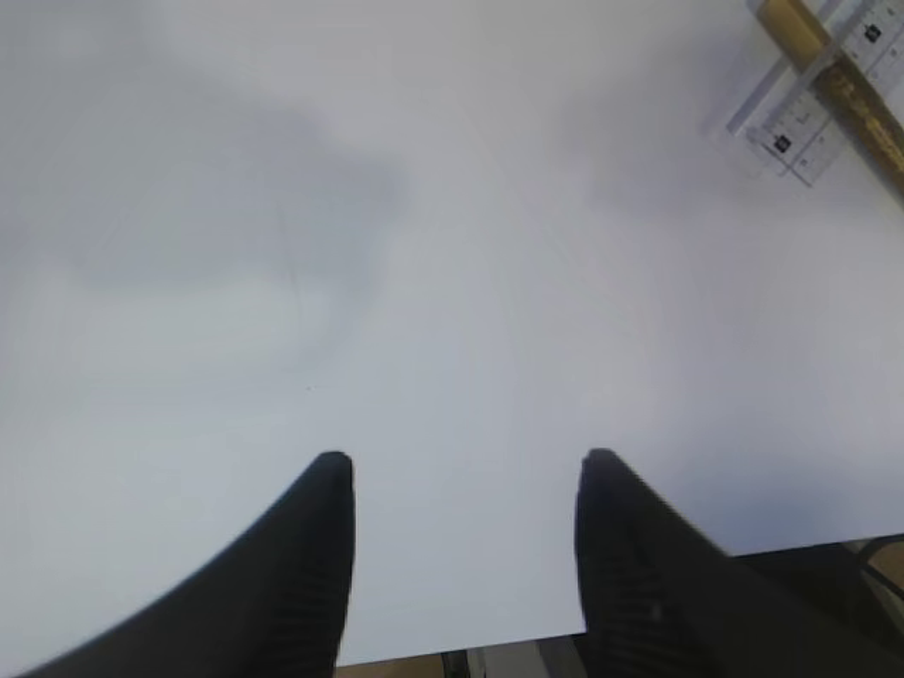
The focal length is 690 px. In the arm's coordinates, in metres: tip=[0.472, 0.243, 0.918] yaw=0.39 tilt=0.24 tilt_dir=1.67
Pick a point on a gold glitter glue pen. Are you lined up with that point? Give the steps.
Gold glitter glue pen: at (842, 88)
Where the gripper would land: (434, 348)
Gap right in the picture ≈ 0.140 m
Gap up in the picture ≈ 0.093 m
Picture right, in the arm's axes = (cos(yaw), sin(yaw)) = (cos(0.39), sin(0.39)) = (0.925, 0.380)
Picture up, in the arm's axes = (-sin(yaw), cos(yaw)) = (-0.380, 0.925)
Move = gap right × picture right + gap up × picture up = 0.140 × (0.925, 0.380) + 0.093 × (-0.380, 0.925) = (0.094, 0.139) m
Goal = tip + move = (0.472, 0.243) + (0.094, 0.139) = (0.566, 0.382) m
Length of the move = √(0.094² + 0.139²) = 0.168 m
Lined up (within 0.02 m)? 0.168 ≥ 0.02, so no
